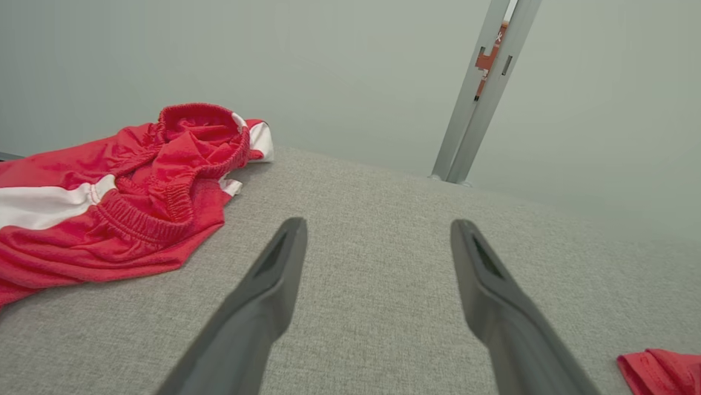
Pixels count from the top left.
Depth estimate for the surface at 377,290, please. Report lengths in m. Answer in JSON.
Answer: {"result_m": 0.250}
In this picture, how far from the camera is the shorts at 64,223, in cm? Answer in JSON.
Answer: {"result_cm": 22.6}
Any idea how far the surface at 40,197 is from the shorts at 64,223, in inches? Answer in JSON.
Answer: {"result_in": 0.9}
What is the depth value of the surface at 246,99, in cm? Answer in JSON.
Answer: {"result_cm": 71.8}
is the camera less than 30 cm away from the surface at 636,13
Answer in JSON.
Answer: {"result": false}
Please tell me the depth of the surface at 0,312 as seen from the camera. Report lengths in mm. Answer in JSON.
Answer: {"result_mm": 192}
